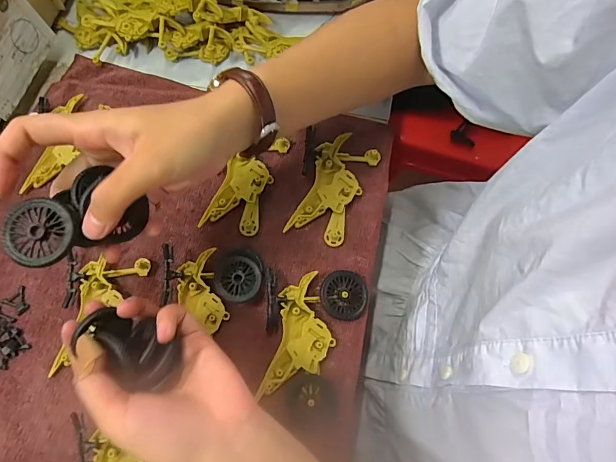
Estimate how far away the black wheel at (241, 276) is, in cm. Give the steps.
Edges: (239, 248), (239, 305)
Physical size ≈ 4.6 cm
Size in pixels = 305 - 248 = 57 px
Focal length ≈ 400 px
Distance from the camera = focal length * physical size / size in pixels = 400 * 4.6 / 57 = 32.3 cm
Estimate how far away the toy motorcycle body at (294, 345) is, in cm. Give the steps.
Edges: (316, 271), (259, 401)
Physical size ≈ 11.0 cm
Size in pixels = sqrt((316 - 259)^2 + (401 - 271)^2) = 142 px
Distance from the camera = focal length * physical size / size in pixels = 400 * 11.0 / 142 = 31.0 cm
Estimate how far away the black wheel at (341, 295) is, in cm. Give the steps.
Edges: (343, 269), (343, 321)
Physical size ≈ 4.2 cm
Size in pixels = 321 - 269 = 52 px
Distance from the camera = focal length * physical size / size in pixels = 400 * 4.2 / 52 = 32.3 cm
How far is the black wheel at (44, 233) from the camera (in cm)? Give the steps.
Edges: (0, 233), (79, 233)
Physical size ≈ 4.3 cm
Size in pixels = 79 - 0 = 79 px
Distance from the camera = focal length * physical size / size in pixels = 400 * 4.3 / 79 = 21.8 cm
